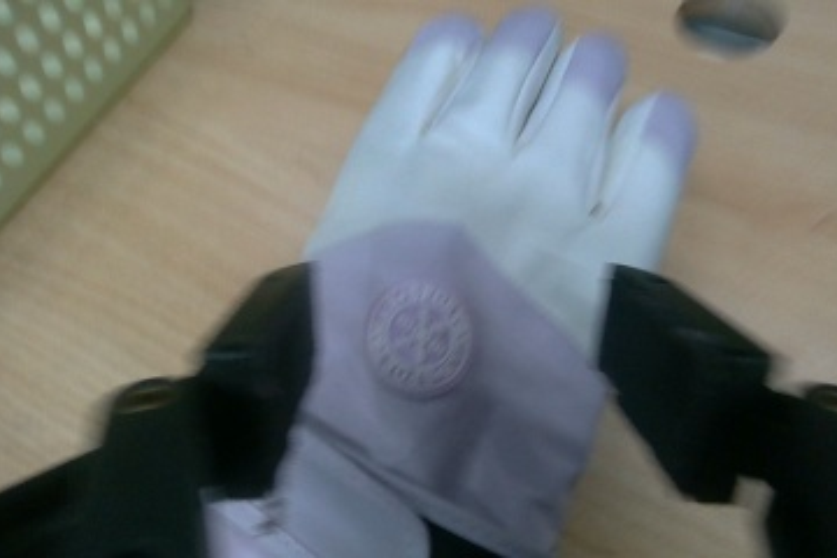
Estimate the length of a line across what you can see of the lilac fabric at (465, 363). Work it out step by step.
Physical size ≈ 5.9 cm
Endpoints: (376, 476), (521, 294)
Size in the image = √((521 - 376)² + (476 - 294)²) = 233 px
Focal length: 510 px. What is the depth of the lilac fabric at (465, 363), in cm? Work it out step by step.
Distance from the camera = focal length × physical size / size in the image = 510 × 5.9 / 233 = 12.9 cm
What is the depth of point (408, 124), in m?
0.161
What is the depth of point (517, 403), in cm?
12.7
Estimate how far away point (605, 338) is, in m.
0.093
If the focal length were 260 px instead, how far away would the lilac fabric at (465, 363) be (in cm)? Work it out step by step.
Distance from the camera = focal length × physical size / size in the image = 260 × 5.9 / 233 = 6.6 cm
